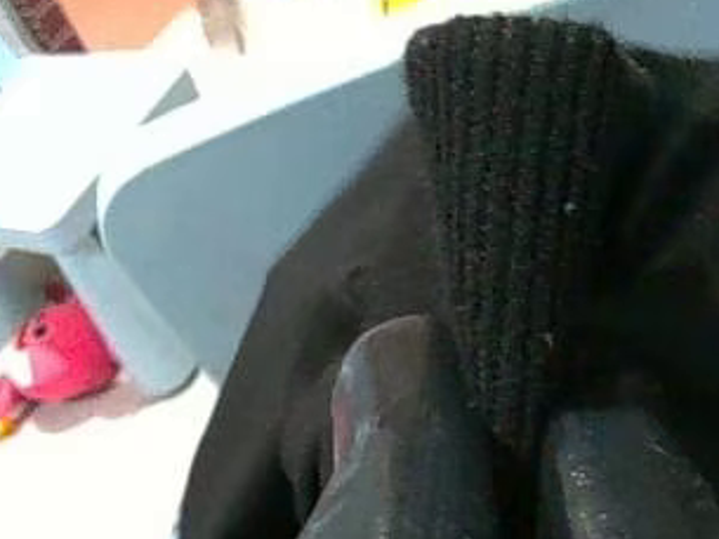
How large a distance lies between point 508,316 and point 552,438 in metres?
0.01

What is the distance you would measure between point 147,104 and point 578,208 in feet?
3.37

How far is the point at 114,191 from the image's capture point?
384 mm

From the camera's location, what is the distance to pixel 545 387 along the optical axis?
7.5 centimetres

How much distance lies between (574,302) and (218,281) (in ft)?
1.13

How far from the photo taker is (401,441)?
70mm

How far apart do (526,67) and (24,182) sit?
1019 millimetres

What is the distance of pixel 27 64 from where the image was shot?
1.20 meters

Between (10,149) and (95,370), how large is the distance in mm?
261

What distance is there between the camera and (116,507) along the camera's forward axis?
3.416 ft

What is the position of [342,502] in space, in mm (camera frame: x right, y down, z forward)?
(-1, 17, 68)

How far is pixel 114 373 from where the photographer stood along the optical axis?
1129mm

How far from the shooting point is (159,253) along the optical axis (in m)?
0.40

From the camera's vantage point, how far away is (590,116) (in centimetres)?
7.4

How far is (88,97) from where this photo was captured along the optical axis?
1.10 m

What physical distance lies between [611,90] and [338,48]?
1.058 ft

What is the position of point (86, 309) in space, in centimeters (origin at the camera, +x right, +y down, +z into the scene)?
(-29.3, 4.4, 105.3)

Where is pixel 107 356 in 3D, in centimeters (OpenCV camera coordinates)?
(-28.6, 10.0, 111.2)
